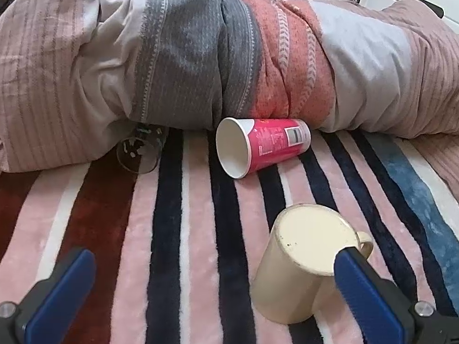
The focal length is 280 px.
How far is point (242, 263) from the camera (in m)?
0.294
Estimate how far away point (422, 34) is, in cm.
35.6
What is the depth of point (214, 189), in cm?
37.7
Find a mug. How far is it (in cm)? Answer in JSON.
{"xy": [294, 278], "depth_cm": 20.7}
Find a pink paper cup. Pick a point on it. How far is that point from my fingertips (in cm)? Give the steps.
Where the fingertips would meet: pixel (214, 239), depth ~ 13.1 cm
Pink paper cup: pixel (248, 146), depth ~ 34.7 cm
Ahead = object depth - fingertip depth = 34.7 - 13.1 = 21.6 cm
Right of the fingertips ~ 4.1 cm
Down from the fingertips ~ -5.8 cm
Straight-line distance = sqrt(ahead**2 + right**2 + down**2) = sqrt(21.6**2 + 4.1**2 + (-5.8)**2) = 22.7 cm
